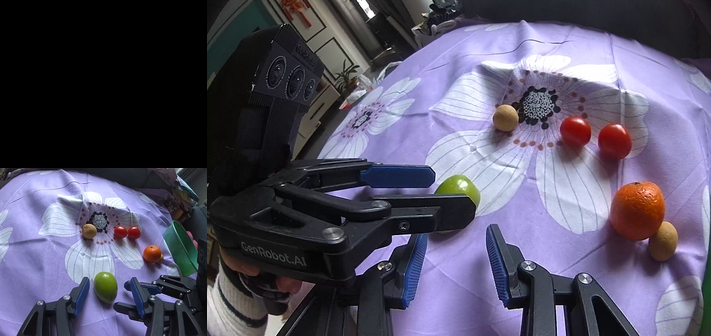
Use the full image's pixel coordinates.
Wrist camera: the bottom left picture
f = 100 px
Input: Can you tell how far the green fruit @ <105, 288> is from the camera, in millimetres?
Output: roughly 114 millimetres
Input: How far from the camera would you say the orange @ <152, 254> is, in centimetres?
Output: roughly 18.3 centimetres
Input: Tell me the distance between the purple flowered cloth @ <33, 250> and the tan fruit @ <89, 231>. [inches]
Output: roughly 3.8 inches
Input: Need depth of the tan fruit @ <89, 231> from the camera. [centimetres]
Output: roughly 16.2 centimetres
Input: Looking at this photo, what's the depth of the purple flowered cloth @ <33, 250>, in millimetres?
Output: roughly 103 millimetres
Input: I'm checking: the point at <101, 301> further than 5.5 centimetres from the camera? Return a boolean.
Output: true
